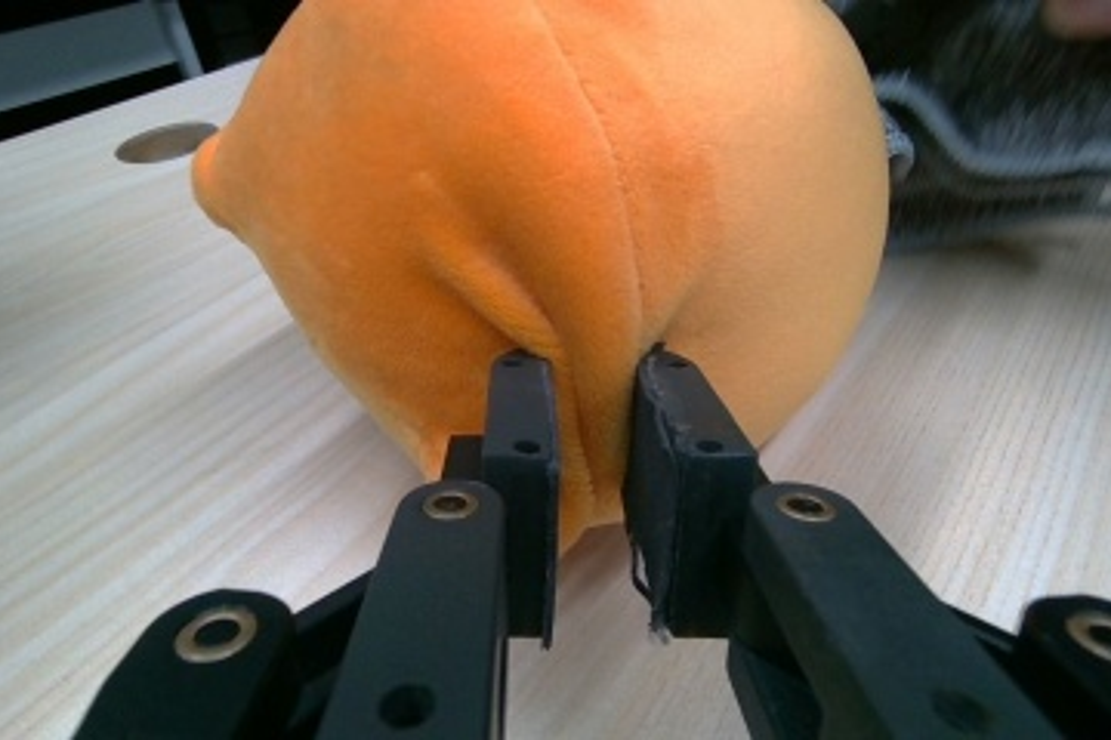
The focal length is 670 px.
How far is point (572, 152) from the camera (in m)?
0.099
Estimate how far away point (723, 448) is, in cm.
7.3
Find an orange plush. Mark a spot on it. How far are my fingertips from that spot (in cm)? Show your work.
Where the fingertips would meet: pixel (587, 414), depth ≈ 11.4 cm
Orange plush: pixel (566, 177), depth ≈ 9.9 cm
Ahead = object depth - fingertip depth = 9.9 - 11.4 = -1.5 cm
Right of the fingertips ≈ -0.4 cm
Down from the fingertips ≈ -3.6 cm
Total distance = √(ahead² + right² + down²) = √((-1.5)² + (-0.4)² + (-3.6)²) = 3.9 cm
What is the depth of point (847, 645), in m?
0.050
